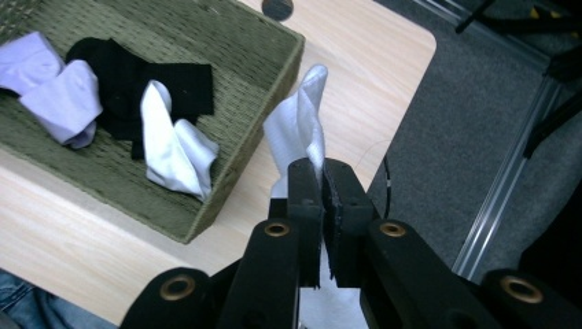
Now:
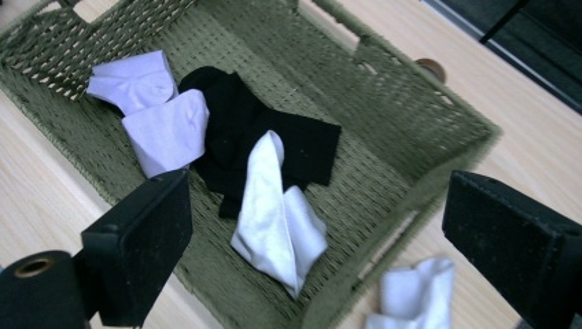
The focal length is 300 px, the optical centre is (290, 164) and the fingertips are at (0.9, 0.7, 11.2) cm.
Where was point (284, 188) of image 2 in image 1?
[173, 123]
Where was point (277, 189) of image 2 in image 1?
[168, 125]
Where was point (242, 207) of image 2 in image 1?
[145, 146]
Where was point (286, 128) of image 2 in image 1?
[167, 76]
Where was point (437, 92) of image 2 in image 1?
[256, 18]
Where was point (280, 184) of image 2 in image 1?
[170, 120]
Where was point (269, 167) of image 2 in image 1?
[158, 110]
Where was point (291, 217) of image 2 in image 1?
[184, 143]
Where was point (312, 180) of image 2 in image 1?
[200, 113]
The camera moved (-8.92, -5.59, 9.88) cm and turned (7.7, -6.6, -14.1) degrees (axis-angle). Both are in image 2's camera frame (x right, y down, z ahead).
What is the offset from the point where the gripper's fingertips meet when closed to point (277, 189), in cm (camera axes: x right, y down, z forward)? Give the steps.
In image 1: (168, 125)
Lens distortion: small
Without the rotation = (168, 125) rotated by (-7.7, 6.6, 14.1) degrees = (215, 143)
Shift in x = 215 - 277 = -62 px
Pixels from centre = 215 - 290 = -75 px
Depth = (focal length · move right - pixels from centre · move ahead) / shift = (300 · (-8.92) - (-75) · 9.88) / (-62) = (-2676 - (-741)) / (-62) = -1935 / (-62) = 31.2 cm
Right of the camera = (x - centre x) · depth / focal length = (277 - 290) · 31.2 / 300 = -1.4 cm
Down from the camera = (y - centre y) · depth / focal length = (189 - 164) · 31.2 / 300 = 2.6 cm
From the fingertips = (right, down, depth) - fingertips = (-1.4, 2.6, 31.2) - (0.9, 0.7, 11.2) = (-2.3, 1.9, 20.0) cm
If I closed now, would that point be between the fingertips? no
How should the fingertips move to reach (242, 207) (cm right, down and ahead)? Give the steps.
In image 1: (145, 146)
Lens distortion: small
Without the rotation = (145, 146) rotated by (-7.7, 6.6, 14.1) degrees = (189, 157)
Shift in x = 189 - 242 = -53 px
Pixels from centre = 189 - 290 = -101 px
Depth = (focal length · move right - pixels from centre · move ahead) / shift = (300 · (-8.92) - (-101) · 9.88) / (-53) = (-2676 - (-997.88)) / (-53) = -1678.12 / (-53) = 31.7 cm
Right of the camera = (x - centre x) · depth / focal length = (242 - 290) · 31.7 / 300 = -5.1 cm
Down from the camera = (y - centre y) · depth / focal length = (207 - 164) · 31.7 / 300 = 4.5 cm
From the fingertips = (right, down, depth) - fingertips = (-5.1, 4.5, 31.7) - (0.9, 0.7, 11.2) = (-6.0, 3.8, 20.5) cm
If I closed now, would that point be between the fingertips? no
